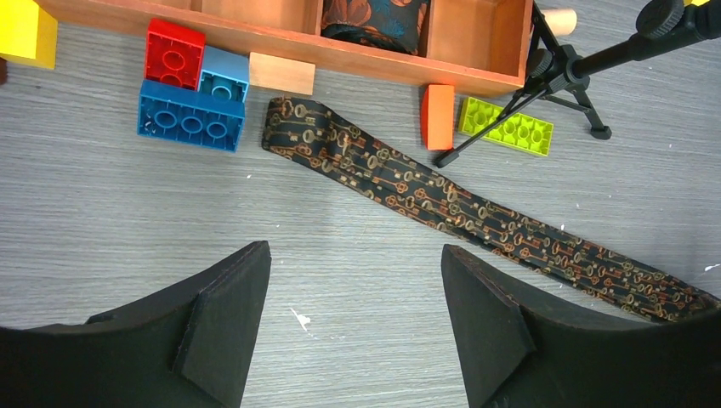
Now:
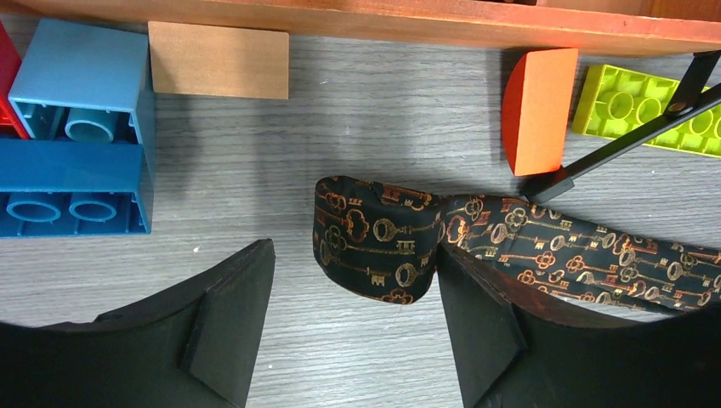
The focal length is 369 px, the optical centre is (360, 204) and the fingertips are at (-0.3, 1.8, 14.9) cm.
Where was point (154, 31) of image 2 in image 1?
[252, 56]
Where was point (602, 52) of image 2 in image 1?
[466, 90]
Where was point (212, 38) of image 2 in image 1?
[278, 62]
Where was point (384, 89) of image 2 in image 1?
[359, 99]
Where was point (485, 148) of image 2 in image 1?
[412, 137]
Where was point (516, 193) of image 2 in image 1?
[430, 164]
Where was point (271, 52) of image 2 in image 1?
[306, 72]
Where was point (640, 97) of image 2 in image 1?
[490, 116]
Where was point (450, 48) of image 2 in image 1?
[392, 83]
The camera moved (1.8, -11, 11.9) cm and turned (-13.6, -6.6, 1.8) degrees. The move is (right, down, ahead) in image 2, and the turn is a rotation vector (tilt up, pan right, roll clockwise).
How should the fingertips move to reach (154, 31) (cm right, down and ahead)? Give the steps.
Same point in image 1: (252, 56)
Lens distortion: small
With the camera's turn undone = (252, 56) rotated by (13.6, 6.6, -1.8) degrees = (279, -49)
Shift in x = 279 − 154 = 125 px
Pixels from centre = 279 − 360 = -81 px
Depth = (focal length × move right − pixels from centre × move ahead) / shift = (369 × 1.8 − (-81) × 11.9) / 125 = (664.2 − (-963.9)) / 125 = 1628.1 / 125 = 13.0 cm
Right of the camera ≈ -7.4 cm
Down from the camera ≈ -6.2 cm
From the fingertips = (right, down, depth) − fingertips = (-7.4, -6.2, 13.0) − (-0.3, 1.8, 14.9) = (-7.1, -8.0, -1.9) cm
Between the fingers? no
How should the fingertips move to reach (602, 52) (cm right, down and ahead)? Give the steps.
Same point in image 1: (466, 90)
Lens distortion: small
With the camera's turn undone = (466, 90) rotated by (13.6, 6.6, -1.8) degrees = (524, -28)
Shift in y = -28 − 52 = -80 px
Pixels from centre = -28 − 204 = -232 px
Depth = (focal length × move down − pixels from centre × move ahead) / shift = (369 × (-11) − (-232) × 11.9) / (-80) = (-4059 − (-2760.8)) / (-80) = -1298.2 / (-80) = 16.2 cm
Right of the camera ≈ 10.8 cm
Down from the camera ≈ -6.8 cm
From the fingertips = (right, down, depth) − fingertips = (10.8, -6.8, 16.2) − (-0.3, 1.8, 14.9) = (11.1, -8.6, 1.3) cm
Between the fingers? no
